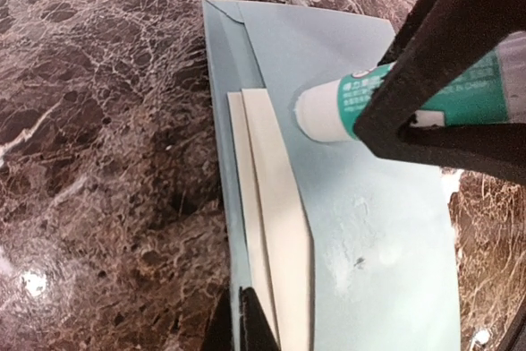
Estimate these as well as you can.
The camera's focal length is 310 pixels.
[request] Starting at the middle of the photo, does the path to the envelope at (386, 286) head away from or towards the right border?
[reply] towards
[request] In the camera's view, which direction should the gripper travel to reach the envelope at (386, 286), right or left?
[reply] right
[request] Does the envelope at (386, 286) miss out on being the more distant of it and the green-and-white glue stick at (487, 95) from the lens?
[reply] no
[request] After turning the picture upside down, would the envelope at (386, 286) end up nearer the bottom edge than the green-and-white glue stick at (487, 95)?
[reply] no
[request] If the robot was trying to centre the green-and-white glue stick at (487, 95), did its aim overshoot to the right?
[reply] no
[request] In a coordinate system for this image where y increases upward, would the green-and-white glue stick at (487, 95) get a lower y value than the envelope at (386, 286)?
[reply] no
